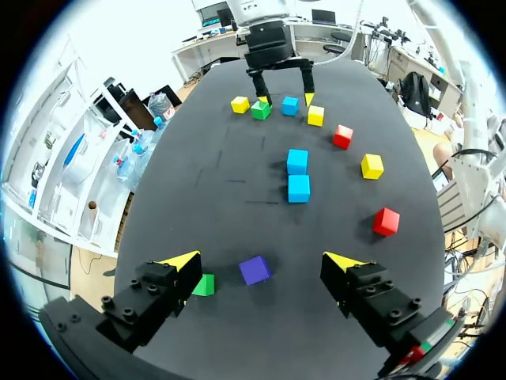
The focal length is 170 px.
distance from camera to the red cube @ [385, 226], in inches? -> It's roughly 7.1 inches from the lens.
Exceeds 3 inches in width: the blue cube @ [299, 191]? -> no
